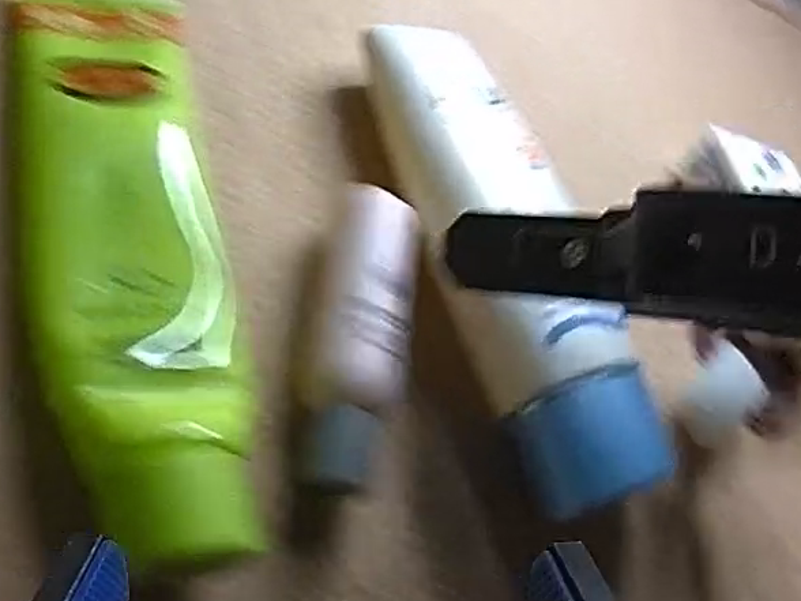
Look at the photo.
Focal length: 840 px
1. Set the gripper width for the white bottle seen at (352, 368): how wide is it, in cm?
~2.2cm.
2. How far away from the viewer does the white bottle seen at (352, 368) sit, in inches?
~7.1in.
